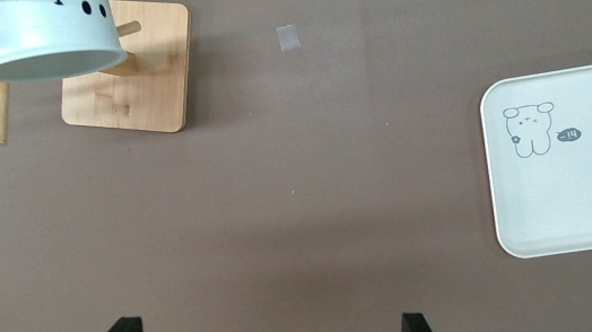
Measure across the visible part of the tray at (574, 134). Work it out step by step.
Physical size: about 21.9 cm
Edge pixels: (568, 70), (591, 248)
Size in the image = sqrt((591 - 568)^2 + (248 - 70)^2) = 179 px
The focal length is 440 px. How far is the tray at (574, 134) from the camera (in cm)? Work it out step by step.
Distance from the camera = focal length * physical size / size in the image = 440 * 21.9 / 179 = 53.8 cm
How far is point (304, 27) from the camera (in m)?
0.541
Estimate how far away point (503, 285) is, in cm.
54.4
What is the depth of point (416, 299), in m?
0.554
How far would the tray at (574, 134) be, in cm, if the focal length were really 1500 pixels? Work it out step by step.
Distance from the camera = focal length * physical size / size in the image = 1500 * 21.9 / 179 = 183.5 cm
